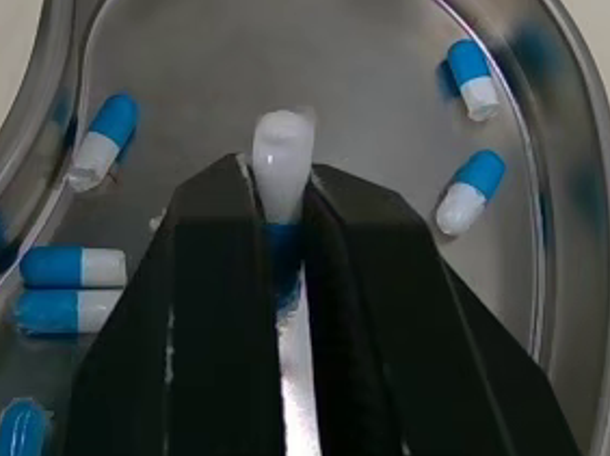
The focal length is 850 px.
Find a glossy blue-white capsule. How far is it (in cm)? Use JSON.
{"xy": [111, 130], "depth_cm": 16.3}
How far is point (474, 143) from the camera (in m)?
0.177
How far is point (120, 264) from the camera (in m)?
0.152
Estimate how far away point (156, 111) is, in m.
0.172
